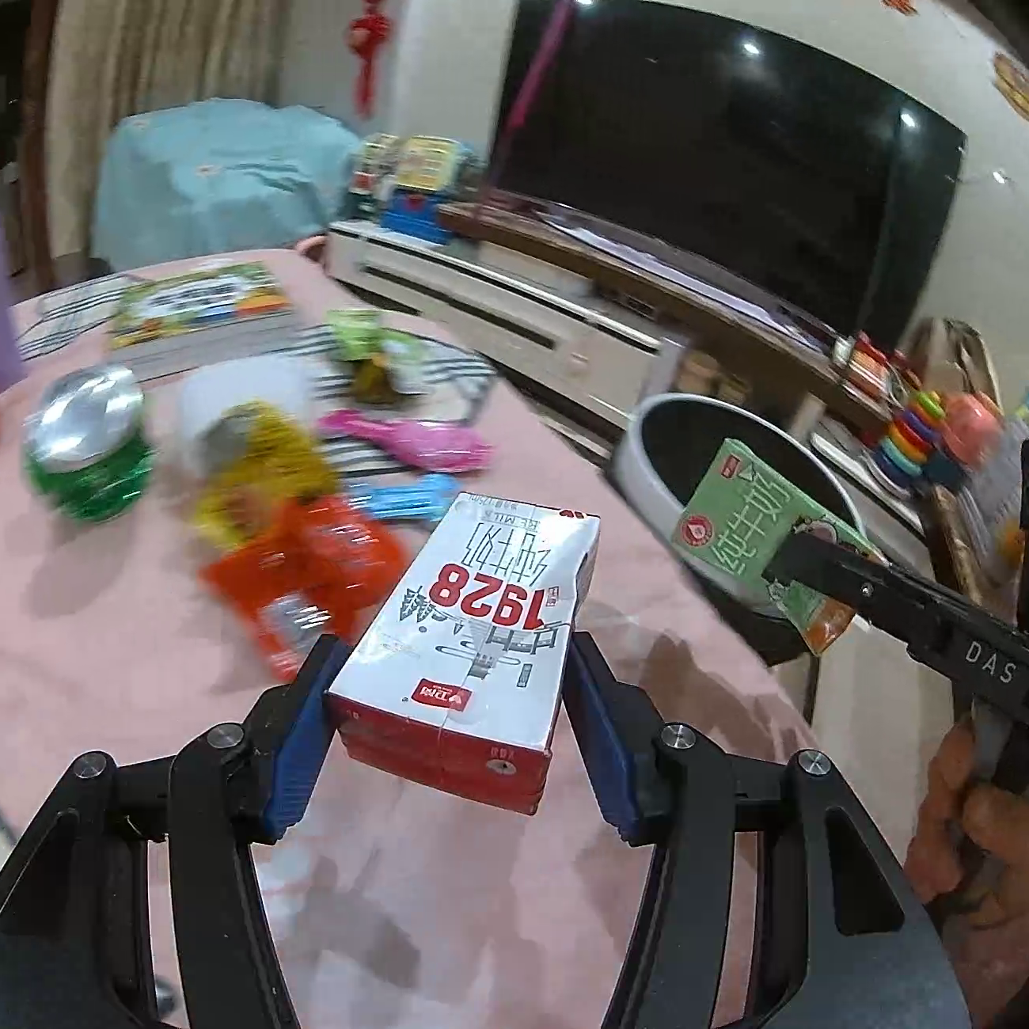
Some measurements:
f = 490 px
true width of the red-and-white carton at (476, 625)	0.044 m
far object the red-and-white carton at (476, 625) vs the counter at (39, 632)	the counter
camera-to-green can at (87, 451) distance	0.171 m
